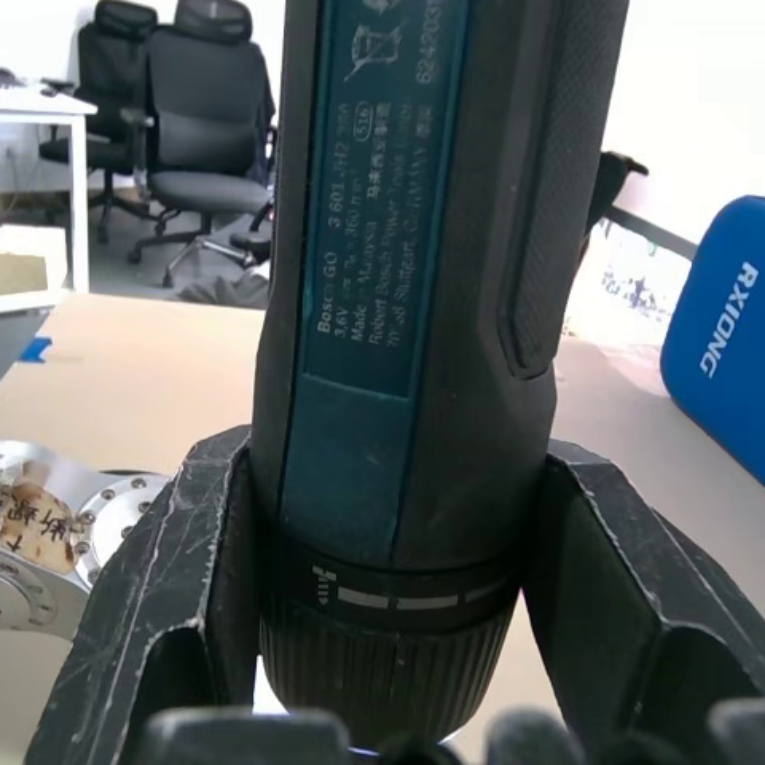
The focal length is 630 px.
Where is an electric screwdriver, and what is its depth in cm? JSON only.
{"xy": [442, 120], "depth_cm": 5.7}
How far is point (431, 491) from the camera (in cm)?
6.8
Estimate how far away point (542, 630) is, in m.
0.081
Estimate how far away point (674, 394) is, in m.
0.583
